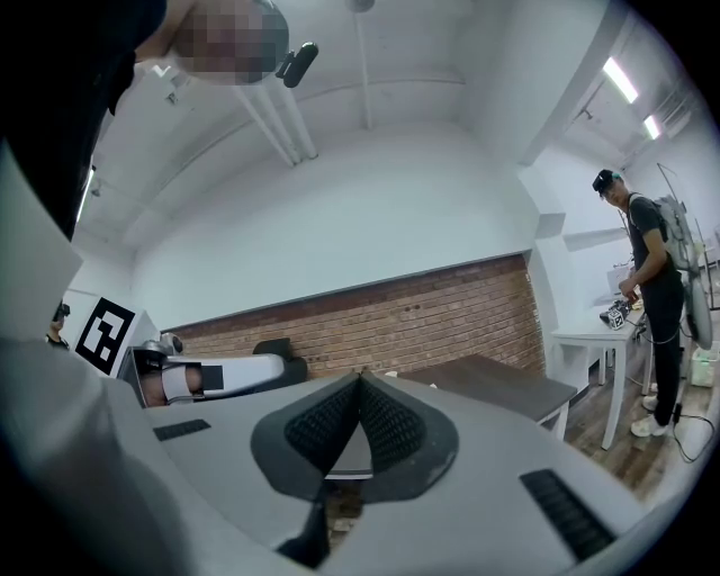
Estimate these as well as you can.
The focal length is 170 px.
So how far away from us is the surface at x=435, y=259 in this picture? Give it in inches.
42.3

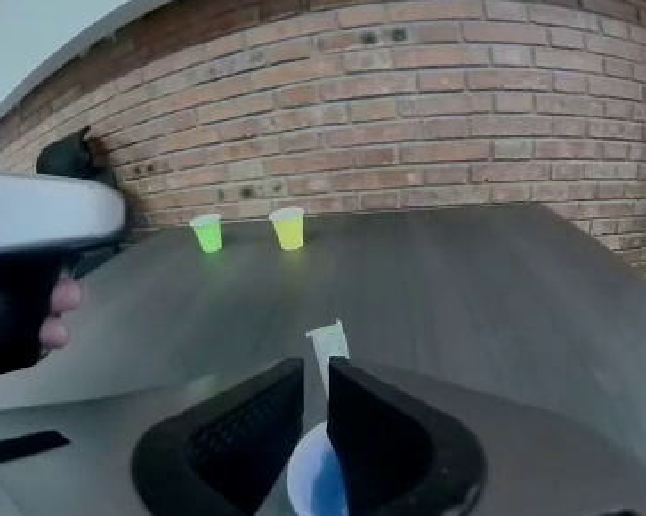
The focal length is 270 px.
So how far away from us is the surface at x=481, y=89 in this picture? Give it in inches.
20.3

